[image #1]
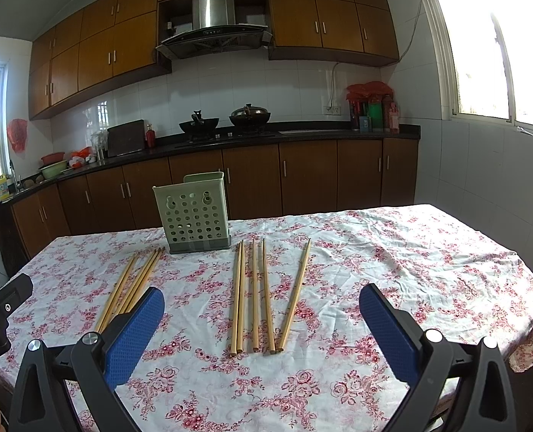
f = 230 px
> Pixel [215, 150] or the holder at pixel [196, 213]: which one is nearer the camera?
the holder at pixel [196, 213]
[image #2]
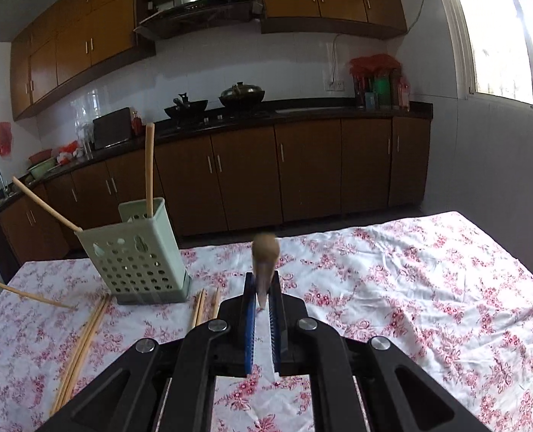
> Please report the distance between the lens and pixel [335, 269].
approximately 0.35 m
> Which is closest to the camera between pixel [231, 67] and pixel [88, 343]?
pixel [88, 343]
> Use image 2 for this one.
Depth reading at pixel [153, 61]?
approximately 1.49 m
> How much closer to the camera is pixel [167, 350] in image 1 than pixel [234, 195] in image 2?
1.26 m
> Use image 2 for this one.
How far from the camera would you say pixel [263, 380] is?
approximately 0.20 m
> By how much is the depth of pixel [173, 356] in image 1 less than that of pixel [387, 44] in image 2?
1.28 m
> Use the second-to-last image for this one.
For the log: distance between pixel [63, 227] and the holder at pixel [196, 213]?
approximately 1.96 m
